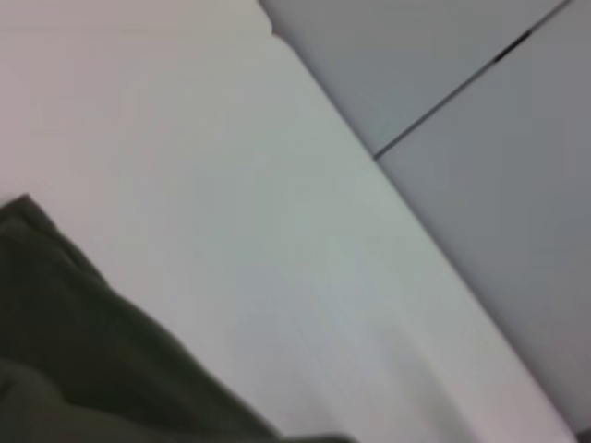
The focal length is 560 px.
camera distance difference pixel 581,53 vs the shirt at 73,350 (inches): 10
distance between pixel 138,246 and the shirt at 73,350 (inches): 3
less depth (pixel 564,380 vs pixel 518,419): pixel 518,419
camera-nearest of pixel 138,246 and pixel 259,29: pixel 138,246
